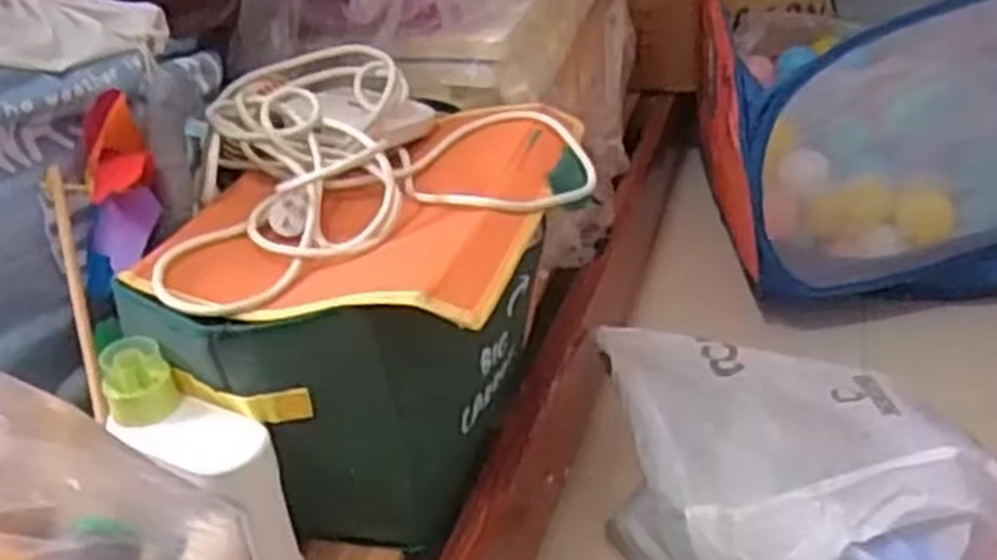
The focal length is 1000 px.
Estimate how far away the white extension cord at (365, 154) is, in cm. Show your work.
Edges: (150, 276), (580, 134)
Actual span ≈ 40.1 cm
Span in pixels = √((580 − 150)² + (276 − 134)²) = 453 px
Depth = focal length × actual span / span in pixels = 1000 × 40.1 / 453 = 88.5 cm
